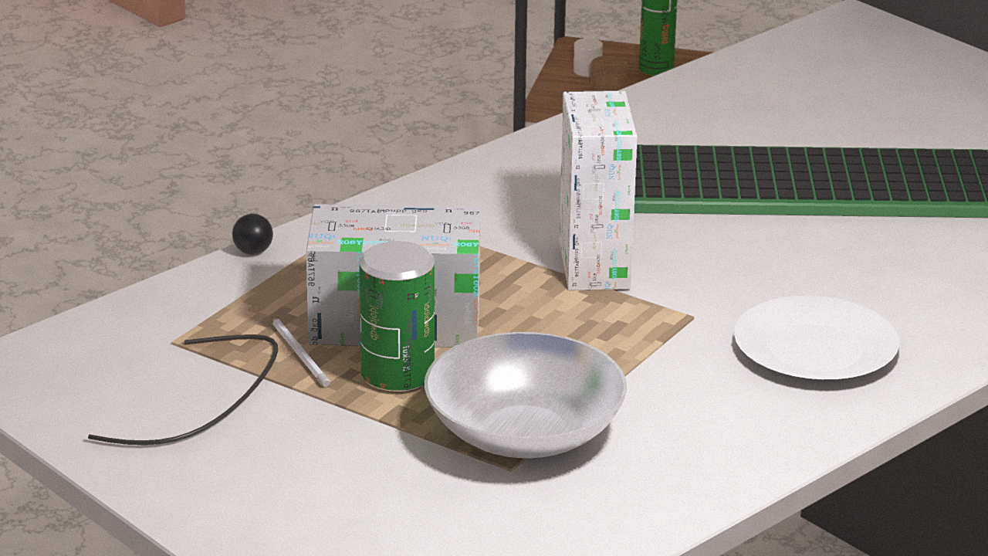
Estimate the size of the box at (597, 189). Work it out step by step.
Actual span ≈ 18.7 cm
Opposite edges: (595, 289), (600, 91)
Span in the image = √((600 - 595)² + (289 - 91)²) = 198 px
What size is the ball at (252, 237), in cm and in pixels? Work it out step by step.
Actual span ≈ 3.9 cm
Opposite edges: (252, 214), (252, 254)
Span in the image = 254 - 214 = 40 px
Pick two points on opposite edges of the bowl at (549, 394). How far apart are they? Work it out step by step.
Actual span ≈ 17.0 cm
Opposite edges: (427, 394), (624, 394)
Span in the image = 624 - 427 = 197 px
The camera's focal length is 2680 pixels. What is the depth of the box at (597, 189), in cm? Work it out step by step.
Distance from the camera = focal length · actual span / span in the image = 2680 · 18.7 / 198 = 253.1 cm
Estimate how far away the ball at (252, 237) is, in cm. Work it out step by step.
Distance from the camera = focal length · actual span / span in the image = 2680 · 3.9 / 40 = 261.3 cm
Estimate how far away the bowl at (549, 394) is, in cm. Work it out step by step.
Distance from the camera = focal length · actual span / span in the image = 2680 · 17.0 / 197 = 231.3 cm
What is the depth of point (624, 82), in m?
3.98
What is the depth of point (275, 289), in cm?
253.8
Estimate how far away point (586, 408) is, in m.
2.34
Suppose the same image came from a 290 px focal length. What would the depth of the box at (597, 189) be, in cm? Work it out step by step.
Distance from the camera = focal length · actual span / span in the image = 290 · 18.7 / 198 = 27.4 cm
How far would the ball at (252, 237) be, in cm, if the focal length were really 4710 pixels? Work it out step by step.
Distance from the camera = focal length · actual span / span in the image = 4710 · 3.9 / 40 = 459.2 cm
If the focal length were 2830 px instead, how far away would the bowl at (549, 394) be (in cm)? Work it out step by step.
Distance from the camera = focal length · actual span / span in the image = 2830 · 17.0 / 197 = 244.2 cm
